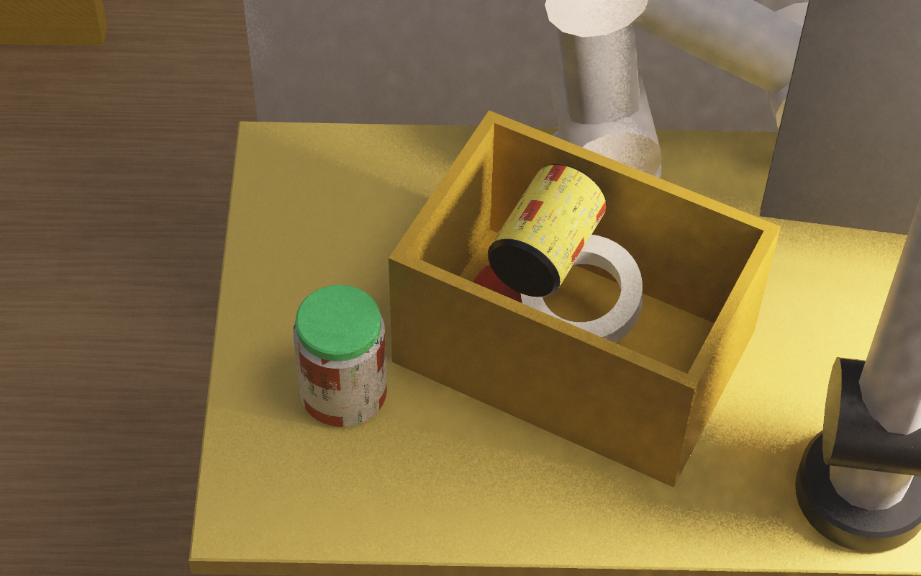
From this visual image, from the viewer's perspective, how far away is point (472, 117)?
87.79 inches

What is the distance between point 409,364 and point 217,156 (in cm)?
132.5

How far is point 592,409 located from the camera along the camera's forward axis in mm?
1678

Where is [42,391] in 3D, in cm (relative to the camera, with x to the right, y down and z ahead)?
(-62.7, 15.5, 275.1)

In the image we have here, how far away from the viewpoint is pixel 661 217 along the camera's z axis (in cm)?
173.3

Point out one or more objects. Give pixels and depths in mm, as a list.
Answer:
- can (547,230): 1664 mm

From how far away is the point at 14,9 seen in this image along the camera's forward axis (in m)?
3.089

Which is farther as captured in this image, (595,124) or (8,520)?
(8,520)

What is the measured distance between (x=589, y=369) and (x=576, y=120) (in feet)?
0.971

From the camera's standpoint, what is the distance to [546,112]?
7.284ft

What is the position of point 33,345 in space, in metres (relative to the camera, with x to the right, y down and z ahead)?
(-0.653, 0.087, 2.799)

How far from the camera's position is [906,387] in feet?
4.924

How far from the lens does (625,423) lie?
1.669 metres

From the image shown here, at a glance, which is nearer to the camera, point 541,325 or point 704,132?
point 541,325

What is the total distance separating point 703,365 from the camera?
1.588 metres

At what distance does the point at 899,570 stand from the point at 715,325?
288 mm

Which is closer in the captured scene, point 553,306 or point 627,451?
point 627,451

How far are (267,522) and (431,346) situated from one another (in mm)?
225
